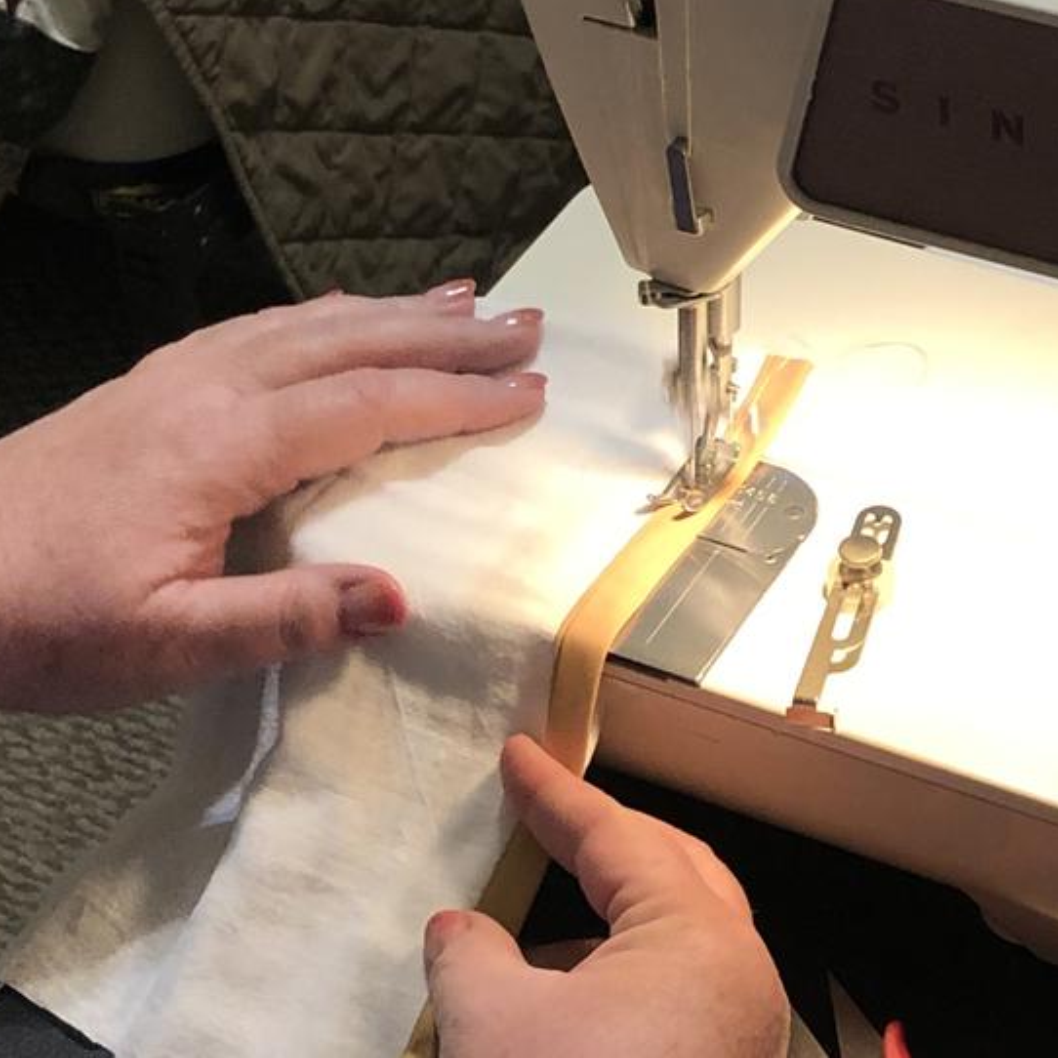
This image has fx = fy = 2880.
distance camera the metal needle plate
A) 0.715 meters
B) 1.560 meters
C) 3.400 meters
A
